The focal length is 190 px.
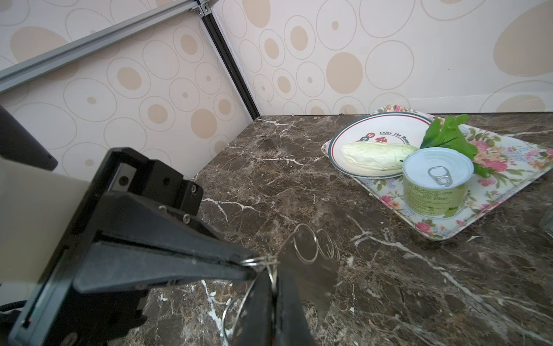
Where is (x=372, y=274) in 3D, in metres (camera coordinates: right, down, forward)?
(0.130, 0.130, 0.261)

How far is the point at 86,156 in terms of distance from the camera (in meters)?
0.534

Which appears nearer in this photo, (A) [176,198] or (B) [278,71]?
(A) [176,198]

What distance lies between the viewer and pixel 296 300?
0.237ft

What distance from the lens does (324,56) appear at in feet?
1.762

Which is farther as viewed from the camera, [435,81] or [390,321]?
[435,81]

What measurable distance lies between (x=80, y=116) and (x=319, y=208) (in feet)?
2.146

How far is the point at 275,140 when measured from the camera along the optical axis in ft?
2.080

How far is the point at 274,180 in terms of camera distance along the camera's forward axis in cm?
49.0

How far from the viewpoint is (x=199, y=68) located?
707 mm

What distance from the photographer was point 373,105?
536 millimetres

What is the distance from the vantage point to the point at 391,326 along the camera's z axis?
219 millimetres

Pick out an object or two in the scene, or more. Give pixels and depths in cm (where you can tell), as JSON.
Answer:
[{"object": "green can", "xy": [435, 192], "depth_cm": 24.5}, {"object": "floral tray", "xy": [508, 161]}, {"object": "marble table", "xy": [419, 299], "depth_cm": 22.5}, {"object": "small wire ring", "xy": [250, 260]}, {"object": "keyring", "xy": [311, 278]}, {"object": "white plate", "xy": [395, 124], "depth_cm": 42.4}]

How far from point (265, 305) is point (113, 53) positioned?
745 mm

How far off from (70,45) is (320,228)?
701 millimetres

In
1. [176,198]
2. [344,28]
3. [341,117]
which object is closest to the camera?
[176,198]

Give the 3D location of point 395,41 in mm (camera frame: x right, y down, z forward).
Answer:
(260, -265, 419)
